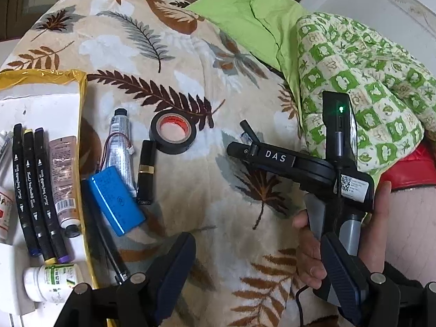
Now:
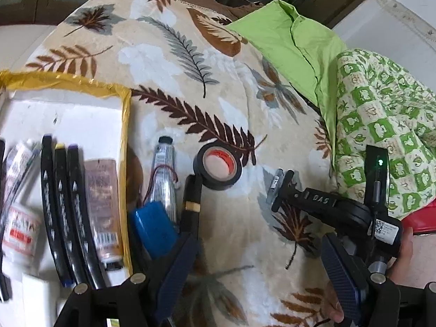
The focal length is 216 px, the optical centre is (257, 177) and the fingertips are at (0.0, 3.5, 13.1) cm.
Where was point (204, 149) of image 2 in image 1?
[158, 116]
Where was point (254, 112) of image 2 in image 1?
[210, 80]
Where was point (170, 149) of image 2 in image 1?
[124, 120]
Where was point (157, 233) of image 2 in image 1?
[112, 197]
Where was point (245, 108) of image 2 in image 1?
[201, 77]
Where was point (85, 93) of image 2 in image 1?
[48, 83]
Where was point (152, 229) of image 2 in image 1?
[108, 193]
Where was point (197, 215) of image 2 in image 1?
[151, 177]
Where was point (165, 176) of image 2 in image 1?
[120, 144]
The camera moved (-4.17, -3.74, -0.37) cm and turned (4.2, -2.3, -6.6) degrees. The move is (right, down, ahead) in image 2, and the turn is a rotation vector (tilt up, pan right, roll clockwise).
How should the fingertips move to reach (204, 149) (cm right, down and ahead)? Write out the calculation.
Match in image 1: (158, 116)
Lens distortion: too large to triangulate
Estimated depth ≈ 26.0 cm
Right of the camera ≈ -6.6 cm
Down from the camera ≈ -3.5 cm
Offset = (right, down, depth) - fingertips = (-6.6, -3.5, 26.0) - (0.0, 3.5, 13.1) = (-6.6, -7.0, 12.9) cm
Between the fingers? no
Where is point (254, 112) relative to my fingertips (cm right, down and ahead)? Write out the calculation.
Match in image 1: (210, 80)
Lens distortion: too large to triangulate
Estimated depth ≈ 34.9 cm
Right of the camera ≈ -0.6 cm
Down from the camera ≈ -10.8 cm
Offset = (right, down, depth) - fingertips = (-0.6, -10.8, 34.9) - (0.0, 3.5, 13.1) = (-0.6, -14.3, 21.8) cm
Between the fingers? no
